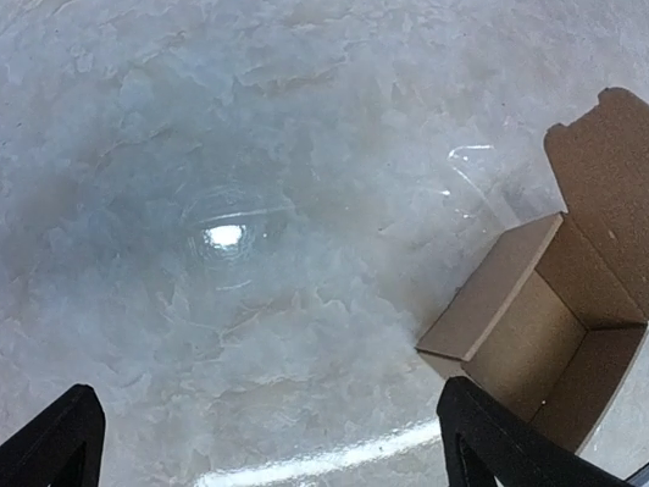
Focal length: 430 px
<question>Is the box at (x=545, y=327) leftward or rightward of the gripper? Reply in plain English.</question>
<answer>To line up with the box at (x=545, y=327), the gripper must shift right.</answer>
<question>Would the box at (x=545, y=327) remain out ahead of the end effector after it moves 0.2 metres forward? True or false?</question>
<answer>false</answer>
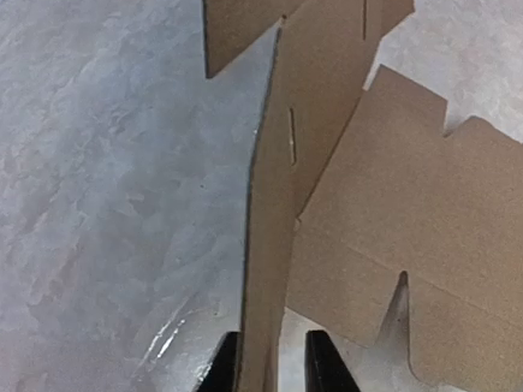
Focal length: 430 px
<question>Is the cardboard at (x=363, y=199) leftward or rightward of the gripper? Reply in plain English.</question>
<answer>To line up with the cardboard at (x=363, y=199), the gripper must shift right.</answer>
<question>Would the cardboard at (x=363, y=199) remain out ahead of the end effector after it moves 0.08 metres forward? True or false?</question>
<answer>true</answer>
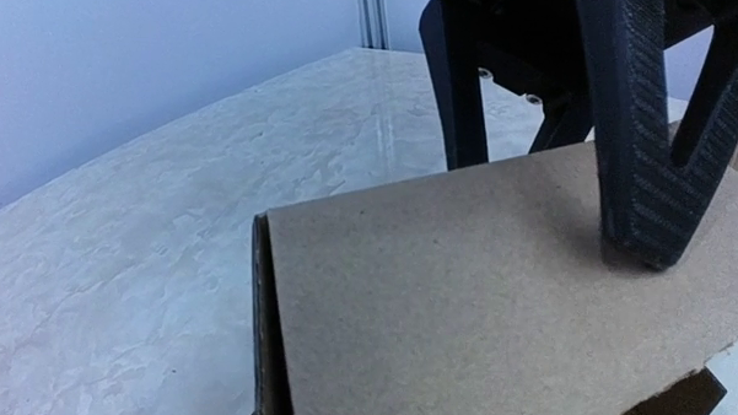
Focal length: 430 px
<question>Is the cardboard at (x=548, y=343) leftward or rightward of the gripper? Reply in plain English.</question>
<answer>To line up with the cardboard at (x=548, y=343), the gripper must shift right.</answer>
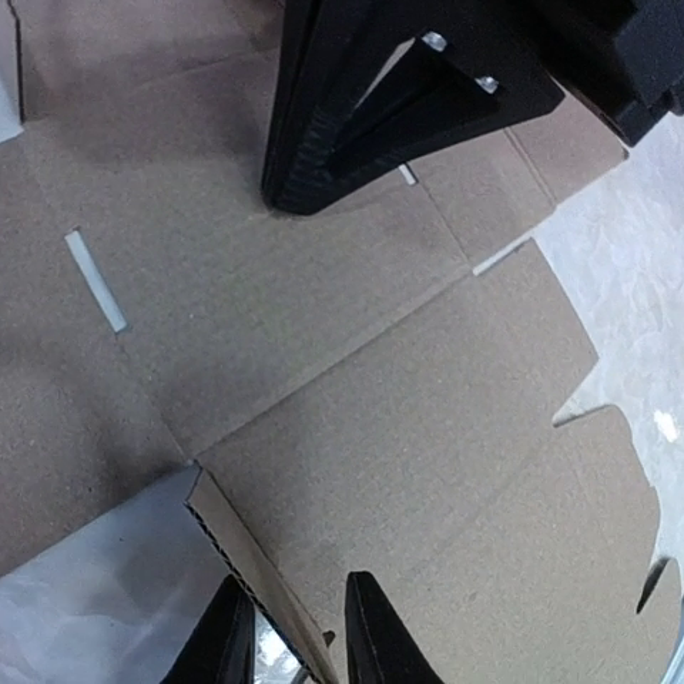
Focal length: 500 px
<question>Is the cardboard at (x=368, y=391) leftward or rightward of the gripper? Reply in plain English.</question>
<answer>To line up with the cardboard at (x=368, y=391), the gripper must shift right.</answer>
